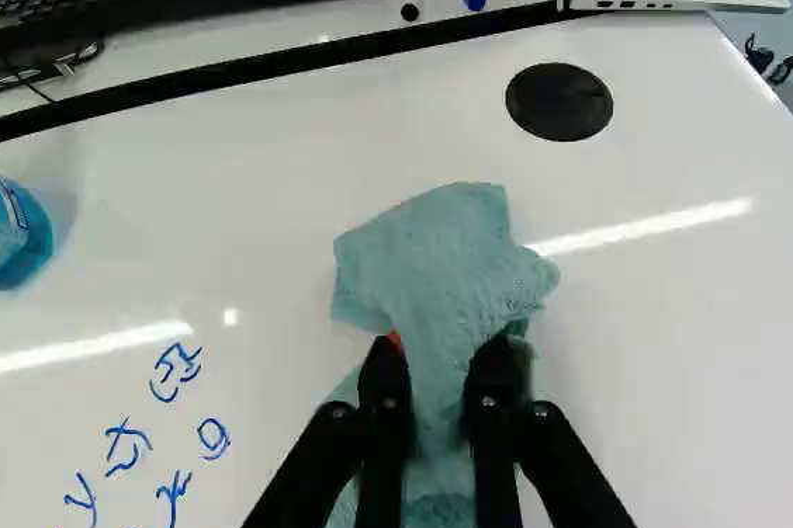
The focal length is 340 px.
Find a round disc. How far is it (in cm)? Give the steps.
Pixel: (558, 103)
Opposite edges: (505, 101), (613, 101)
Apparent span = 613 - 505 = 108 px
Real span: about 9.2 cm
Depth = focal length * real span / apparent span = 340 * 9.2 / 108 = 29.0 cm
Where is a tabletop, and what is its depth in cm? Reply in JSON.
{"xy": [691, 384], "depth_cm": 20.2}
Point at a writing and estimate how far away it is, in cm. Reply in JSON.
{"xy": [127, 448], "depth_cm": 19.3}
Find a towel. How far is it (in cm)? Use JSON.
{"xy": [445, 264], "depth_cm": 14.8}
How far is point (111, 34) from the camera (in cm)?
32.5
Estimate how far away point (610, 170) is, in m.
0.260
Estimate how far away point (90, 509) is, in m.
0.181
